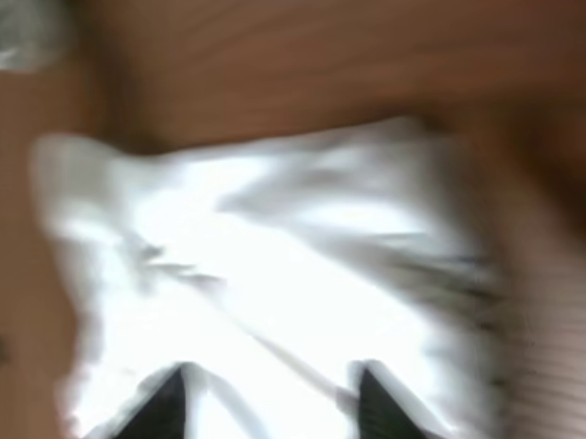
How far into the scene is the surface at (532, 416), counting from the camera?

12.5 centimetres

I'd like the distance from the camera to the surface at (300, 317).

17.4 centimetres

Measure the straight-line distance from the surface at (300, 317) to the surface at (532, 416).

7.6 centimetres

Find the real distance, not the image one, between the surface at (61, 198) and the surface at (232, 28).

20.6 centimetres

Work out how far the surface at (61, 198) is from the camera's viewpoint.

34.5 centimetres

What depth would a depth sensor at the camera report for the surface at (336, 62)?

16.2 centimetres

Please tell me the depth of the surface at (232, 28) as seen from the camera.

20.6 centimetres

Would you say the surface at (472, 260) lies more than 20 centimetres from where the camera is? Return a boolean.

false

